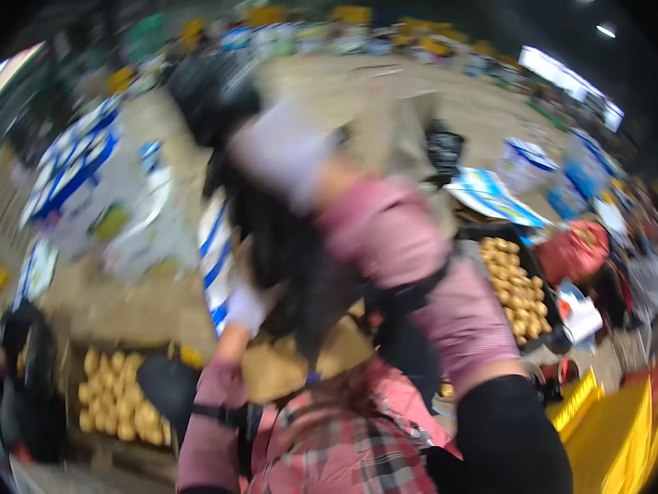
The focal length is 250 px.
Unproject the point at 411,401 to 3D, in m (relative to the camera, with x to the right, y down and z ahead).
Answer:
(0.169, 0.307, 0.422)

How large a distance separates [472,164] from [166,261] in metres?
2.071

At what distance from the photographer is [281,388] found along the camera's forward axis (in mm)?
413

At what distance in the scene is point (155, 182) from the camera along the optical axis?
876 mm

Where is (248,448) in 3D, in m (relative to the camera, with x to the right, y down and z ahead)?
(-0.143, 0.353, 0.325)

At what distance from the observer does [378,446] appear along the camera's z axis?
218mm

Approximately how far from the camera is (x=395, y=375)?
0.444 metres

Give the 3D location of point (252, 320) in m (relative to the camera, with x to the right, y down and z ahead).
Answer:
(-0.128, 0.121, 0.395)

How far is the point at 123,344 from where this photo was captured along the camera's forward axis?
61.6 centimetres

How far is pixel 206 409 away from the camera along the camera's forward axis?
290 mm

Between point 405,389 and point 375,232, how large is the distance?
0.389 m

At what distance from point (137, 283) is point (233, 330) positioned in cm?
83.9

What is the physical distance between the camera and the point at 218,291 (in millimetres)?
577

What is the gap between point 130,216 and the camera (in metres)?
0.679

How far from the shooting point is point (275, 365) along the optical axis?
1.489ft
